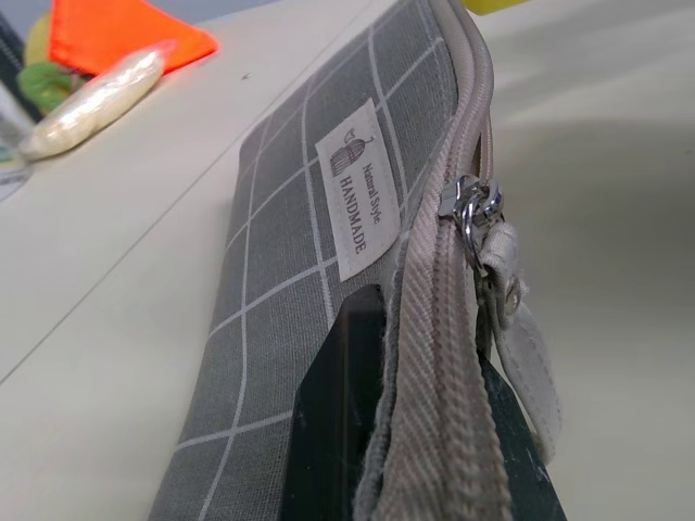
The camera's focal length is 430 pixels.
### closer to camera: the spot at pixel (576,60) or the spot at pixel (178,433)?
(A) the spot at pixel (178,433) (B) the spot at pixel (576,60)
(A) the spot at pixel (178,433)

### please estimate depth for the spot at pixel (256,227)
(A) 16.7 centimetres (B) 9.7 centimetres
(A) 16.7 centimetres

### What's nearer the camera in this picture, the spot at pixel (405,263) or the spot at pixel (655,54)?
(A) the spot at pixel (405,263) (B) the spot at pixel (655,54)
(A) the spot at pixel (405,263)

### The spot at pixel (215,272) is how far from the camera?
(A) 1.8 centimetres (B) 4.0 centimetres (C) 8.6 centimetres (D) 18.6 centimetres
(D) 18.6 centimetres

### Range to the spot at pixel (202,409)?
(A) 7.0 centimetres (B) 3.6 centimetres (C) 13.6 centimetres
(C) 13.6 centimetres

